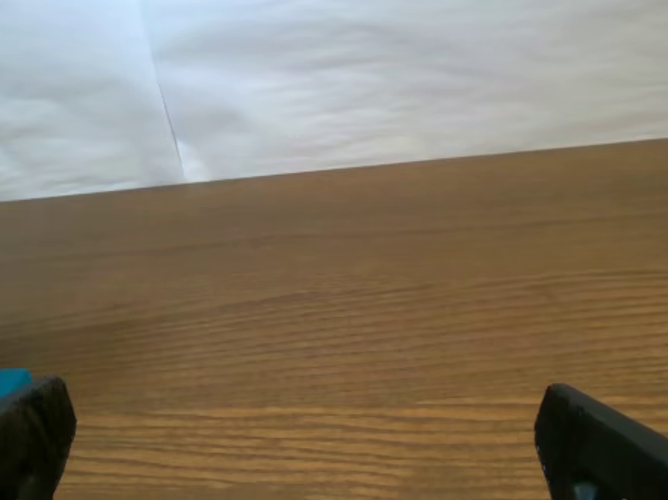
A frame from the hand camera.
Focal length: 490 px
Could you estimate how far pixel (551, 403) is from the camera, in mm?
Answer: roughly 95 mm
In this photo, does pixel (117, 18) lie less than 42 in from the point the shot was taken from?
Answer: yes
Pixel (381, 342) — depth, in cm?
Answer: roughly 36.0 cm
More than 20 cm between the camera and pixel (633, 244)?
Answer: yes
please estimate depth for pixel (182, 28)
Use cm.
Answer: roughly 54.7 cm
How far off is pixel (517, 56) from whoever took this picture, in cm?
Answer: roughly 56.0 cm
